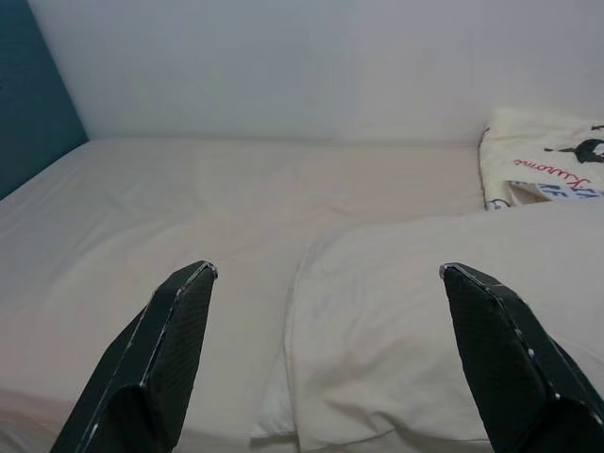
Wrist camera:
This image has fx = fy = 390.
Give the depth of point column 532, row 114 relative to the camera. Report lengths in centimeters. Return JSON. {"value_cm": 94.7}
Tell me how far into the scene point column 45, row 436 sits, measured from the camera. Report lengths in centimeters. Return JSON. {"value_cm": 58.9}
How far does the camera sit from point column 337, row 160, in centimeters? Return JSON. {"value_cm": 100.0}
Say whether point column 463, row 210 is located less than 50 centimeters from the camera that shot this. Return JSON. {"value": false}
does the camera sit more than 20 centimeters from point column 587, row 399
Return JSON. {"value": false}
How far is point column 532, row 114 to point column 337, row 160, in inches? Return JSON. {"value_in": 19.4}
